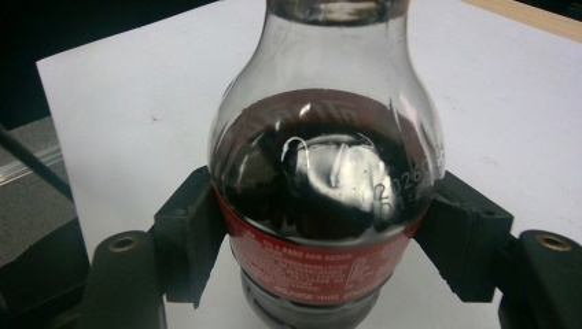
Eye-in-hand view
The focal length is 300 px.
point <566, 59> range from camera	28.7 cm
measured depth of point <416, 25>	35.0 cm
point <470, 209> / point <280, 255> distance	4.8 cm
point-to-point distance point <216, 220>–point <566, 59>	36.9 cm
depth to point <470, 209>	7.4 cm
line length point <179, 209> to point <416, 25>	37.2 cm
camera depth of point <280, 255>	7.3 cm
point <89, 115> distance from lens	28.7 cm
